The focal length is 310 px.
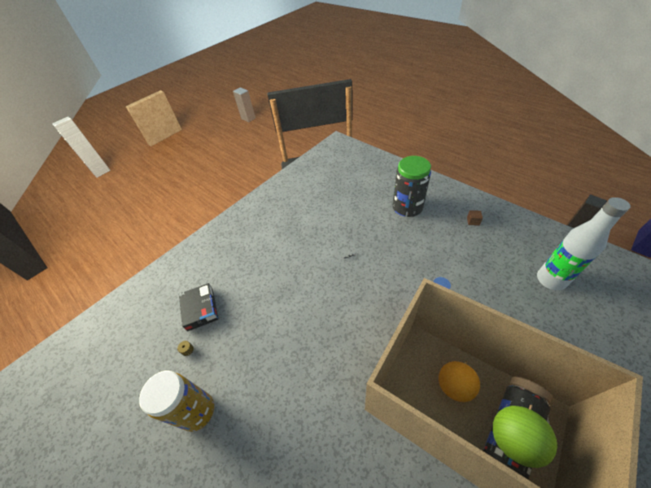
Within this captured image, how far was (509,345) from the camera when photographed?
517 millimetres

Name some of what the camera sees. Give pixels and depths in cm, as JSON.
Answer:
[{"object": "jar", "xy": [411, 185], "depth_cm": 75.7}, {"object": "box", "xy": [198, 307], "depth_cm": 69.4}, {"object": "cube", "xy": [474, 217], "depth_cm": 79.1}, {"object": "gear", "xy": [185, 348], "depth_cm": 64.2}]

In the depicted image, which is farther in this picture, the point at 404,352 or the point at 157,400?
the point at 404,352

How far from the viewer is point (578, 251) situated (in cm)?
58.7

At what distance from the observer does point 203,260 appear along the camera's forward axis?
0.81 meters

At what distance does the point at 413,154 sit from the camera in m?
2.50

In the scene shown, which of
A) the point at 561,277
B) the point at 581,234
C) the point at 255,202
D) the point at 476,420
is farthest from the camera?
the point at 255,202

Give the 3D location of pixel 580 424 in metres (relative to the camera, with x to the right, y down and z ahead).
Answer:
(0.394, 0.280, 0.484)

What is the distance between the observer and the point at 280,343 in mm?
655

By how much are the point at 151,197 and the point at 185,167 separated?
1.254 feet

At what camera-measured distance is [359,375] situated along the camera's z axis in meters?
0.60

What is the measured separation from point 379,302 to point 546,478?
383 mm

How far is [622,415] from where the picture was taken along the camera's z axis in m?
0.40

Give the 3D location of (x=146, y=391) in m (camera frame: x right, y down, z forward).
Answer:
(-0.271, 0.224, 0.476)

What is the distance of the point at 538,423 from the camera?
0.41m

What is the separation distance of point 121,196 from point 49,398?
2.23 meters

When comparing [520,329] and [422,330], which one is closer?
[520,329]

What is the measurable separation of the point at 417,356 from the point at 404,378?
51mm
